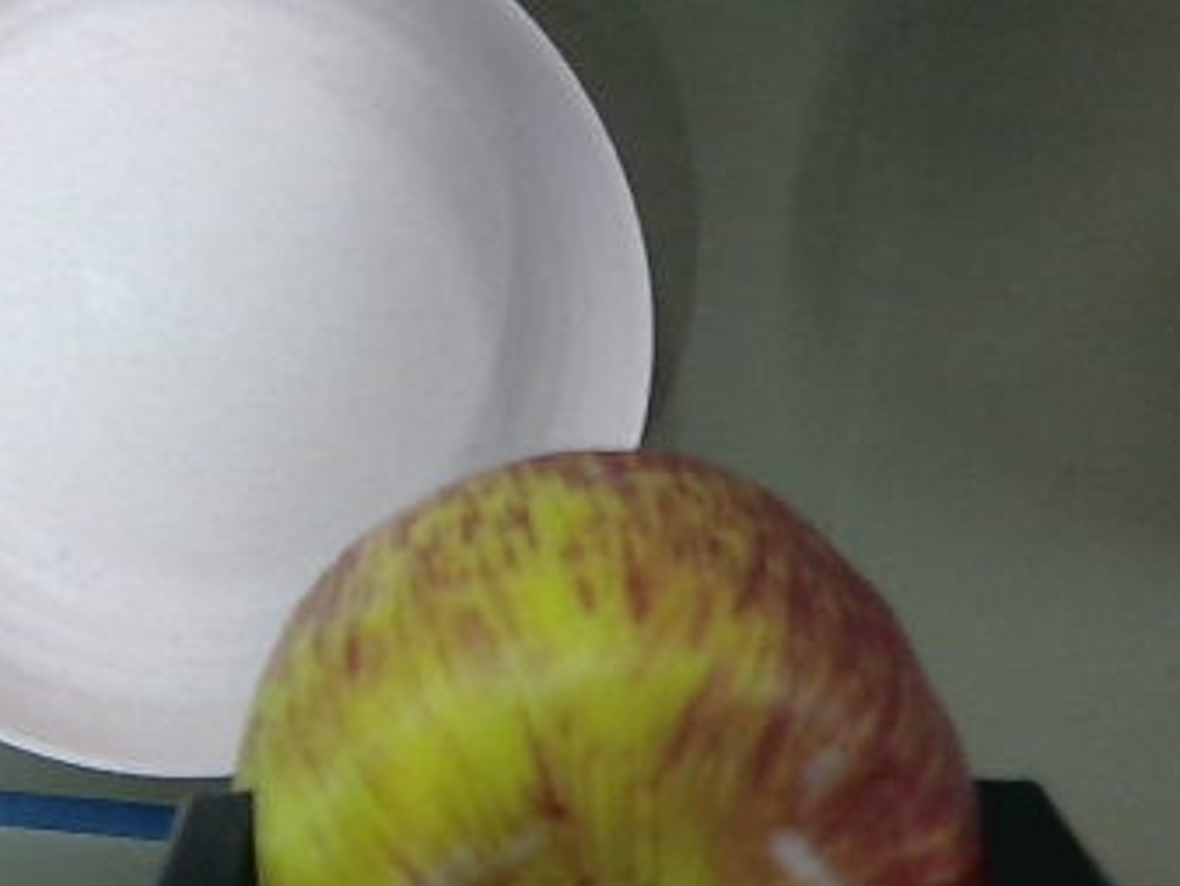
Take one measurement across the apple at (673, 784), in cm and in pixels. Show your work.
Real size ≈ 6.2 cm
Opposite edges: (239, 784), (971, 784)
Size in pixels = 971 - 239 = 732 px
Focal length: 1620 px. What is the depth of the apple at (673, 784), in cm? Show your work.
Depth = focal length · real size / size in pixels = 1620 · 6.2 / 732 = 13.7 cm
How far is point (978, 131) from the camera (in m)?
0.348
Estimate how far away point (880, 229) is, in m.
0.354
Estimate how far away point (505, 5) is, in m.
0.317
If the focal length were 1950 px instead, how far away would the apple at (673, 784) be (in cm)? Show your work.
Depth = focal length · real size / size in pixels = 1950 · 6.2 / 732 = 16.5 cm
